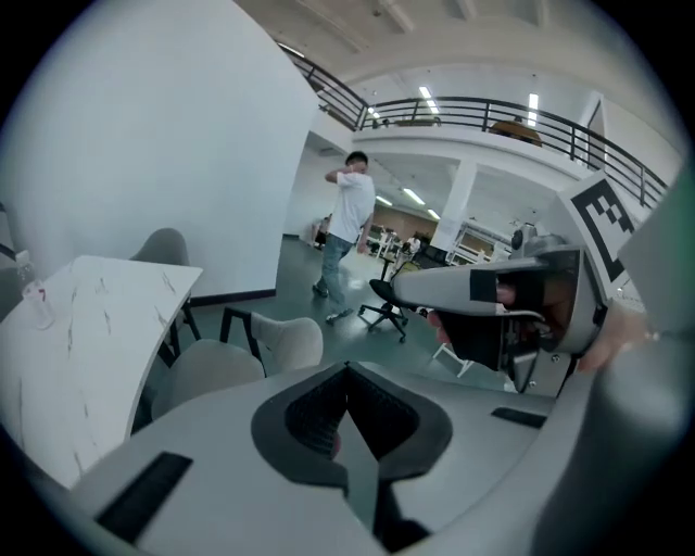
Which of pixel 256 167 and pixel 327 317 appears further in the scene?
pixel 327 317

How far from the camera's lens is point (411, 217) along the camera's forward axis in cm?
494.5

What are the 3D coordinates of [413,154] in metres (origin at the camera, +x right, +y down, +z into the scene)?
(1.109, -2.081, 2.237)

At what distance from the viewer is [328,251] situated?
1597 mm

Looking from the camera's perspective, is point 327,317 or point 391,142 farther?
point 391,142

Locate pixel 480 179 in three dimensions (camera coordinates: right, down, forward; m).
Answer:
(2.411, -1.798, 2.194)

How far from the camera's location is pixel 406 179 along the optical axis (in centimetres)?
399.6

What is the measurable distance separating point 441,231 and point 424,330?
138.7cm

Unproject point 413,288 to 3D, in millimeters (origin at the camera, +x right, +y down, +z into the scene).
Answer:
(49, 7, 115)

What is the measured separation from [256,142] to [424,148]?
8.064 feet

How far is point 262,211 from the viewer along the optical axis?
1.288 metres

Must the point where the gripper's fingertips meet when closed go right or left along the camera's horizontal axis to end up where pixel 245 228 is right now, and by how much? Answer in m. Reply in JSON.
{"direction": "left", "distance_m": 0.876}

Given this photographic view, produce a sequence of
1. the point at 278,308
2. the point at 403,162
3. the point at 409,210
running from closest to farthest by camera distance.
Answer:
the point at 278,308 < the point at 403,162 < the point at 409,210

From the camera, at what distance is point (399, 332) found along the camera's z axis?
6.164 ft

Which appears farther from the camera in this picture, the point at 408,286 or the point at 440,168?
the point at 440,168

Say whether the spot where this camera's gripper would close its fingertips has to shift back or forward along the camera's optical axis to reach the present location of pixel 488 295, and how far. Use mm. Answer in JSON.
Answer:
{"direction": "back", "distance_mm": 28}

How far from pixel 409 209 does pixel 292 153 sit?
4.628 meters

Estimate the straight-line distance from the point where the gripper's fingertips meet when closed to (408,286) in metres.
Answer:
0.062

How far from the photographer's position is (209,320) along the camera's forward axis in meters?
1.130

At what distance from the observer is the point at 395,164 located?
3.362 metres

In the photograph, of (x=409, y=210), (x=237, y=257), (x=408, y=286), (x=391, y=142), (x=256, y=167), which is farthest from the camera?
(x=409, y=210)

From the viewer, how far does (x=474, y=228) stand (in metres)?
2.098

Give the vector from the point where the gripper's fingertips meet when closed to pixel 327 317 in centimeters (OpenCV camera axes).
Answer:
(-21.2, 35.6, 160.4)

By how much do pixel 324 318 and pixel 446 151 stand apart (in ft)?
9.537

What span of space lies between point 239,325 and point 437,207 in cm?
545.0

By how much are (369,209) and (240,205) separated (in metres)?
1.175

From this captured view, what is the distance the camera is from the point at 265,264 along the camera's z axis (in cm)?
154.4
